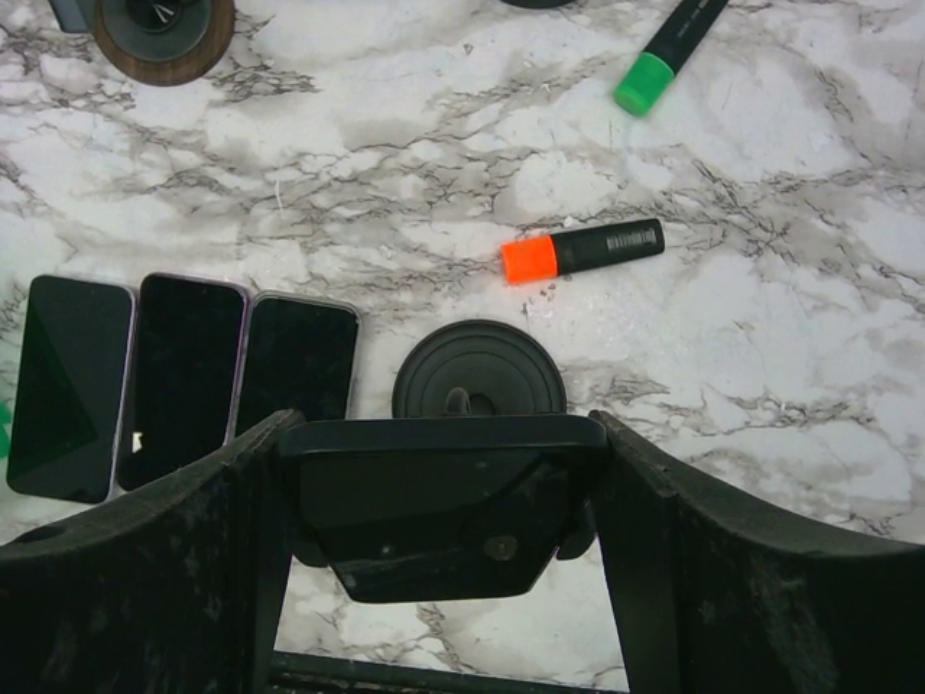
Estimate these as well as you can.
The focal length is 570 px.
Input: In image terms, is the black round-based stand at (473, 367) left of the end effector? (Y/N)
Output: N
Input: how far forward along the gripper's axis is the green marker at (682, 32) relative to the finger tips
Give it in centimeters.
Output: 30.9
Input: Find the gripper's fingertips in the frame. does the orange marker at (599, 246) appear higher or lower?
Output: higher
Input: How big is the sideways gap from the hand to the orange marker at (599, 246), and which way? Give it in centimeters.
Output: 9.2 to the right
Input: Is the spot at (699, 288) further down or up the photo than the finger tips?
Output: up
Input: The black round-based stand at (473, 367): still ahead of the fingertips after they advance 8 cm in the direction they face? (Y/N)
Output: Y
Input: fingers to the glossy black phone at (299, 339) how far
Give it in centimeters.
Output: 24.1
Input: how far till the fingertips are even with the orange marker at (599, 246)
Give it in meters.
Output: 0.204
